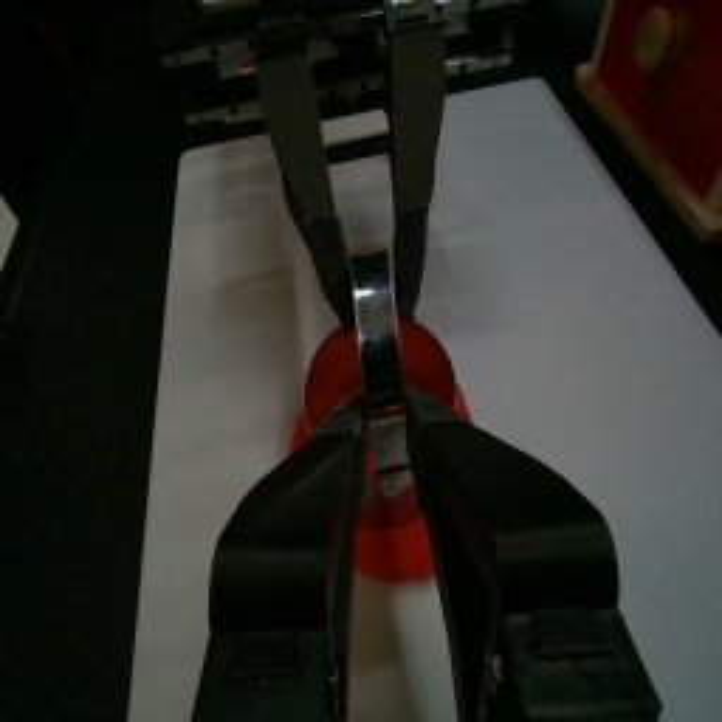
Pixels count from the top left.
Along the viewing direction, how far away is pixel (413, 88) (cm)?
17.4 centimetres.

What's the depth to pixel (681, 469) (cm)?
18.4 centimetres.

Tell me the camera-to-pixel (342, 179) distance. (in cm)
29.9 centimetres.

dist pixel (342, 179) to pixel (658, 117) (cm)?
19.6 centimetres.

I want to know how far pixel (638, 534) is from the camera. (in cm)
17.2 centimetres.

